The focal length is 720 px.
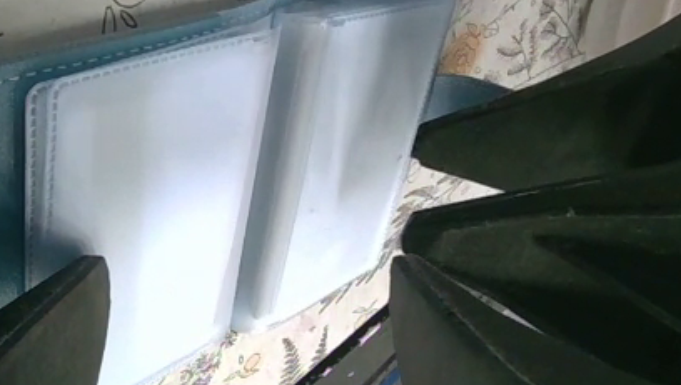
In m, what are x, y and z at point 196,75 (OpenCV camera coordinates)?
(-0.029, -0.023, 0.140)

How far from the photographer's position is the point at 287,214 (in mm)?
189

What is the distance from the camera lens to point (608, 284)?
185mm

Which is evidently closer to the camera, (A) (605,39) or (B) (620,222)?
(B) (620,222)

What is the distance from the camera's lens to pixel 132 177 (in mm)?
141

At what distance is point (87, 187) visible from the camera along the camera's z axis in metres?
0.132

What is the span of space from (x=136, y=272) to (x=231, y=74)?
0.049 meters

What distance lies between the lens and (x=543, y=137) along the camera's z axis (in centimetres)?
22.1

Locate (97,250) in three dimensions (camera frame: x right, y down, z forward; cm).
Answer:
(-5.0, 1.2, 14.4)

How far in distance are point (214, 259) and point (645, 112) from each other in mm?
128

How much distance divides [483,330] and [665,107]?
137 millimetres

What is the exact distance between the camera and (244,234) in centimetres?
18.5

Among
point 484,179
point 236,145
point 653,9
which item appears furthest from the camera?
point 653,9

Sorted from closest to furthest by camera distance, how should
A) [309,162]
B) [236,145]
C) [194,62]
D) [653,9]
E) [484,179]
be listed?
1. [194,62]
2. [236,145]
3. [309,162]
4. [484,179]
5. [653,9]

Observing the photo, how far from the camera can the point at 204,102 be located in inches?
5.77

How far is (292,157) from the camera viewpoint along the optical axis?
18.0 centimetres

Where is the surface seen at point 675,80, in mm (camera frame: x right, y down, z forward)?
(90, -31, 205)

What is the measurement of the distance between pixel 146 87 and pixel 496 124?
121 mm

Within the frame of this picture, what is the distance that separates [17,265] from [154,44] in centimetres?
5.0

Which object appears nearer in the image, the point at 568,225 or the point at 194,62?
the point at 194,62

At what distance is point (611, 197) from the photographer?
174 mm

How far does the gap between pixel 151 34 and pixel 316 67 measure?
0.046 meters

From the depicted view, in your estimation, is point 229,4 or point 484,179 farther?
point 484,179
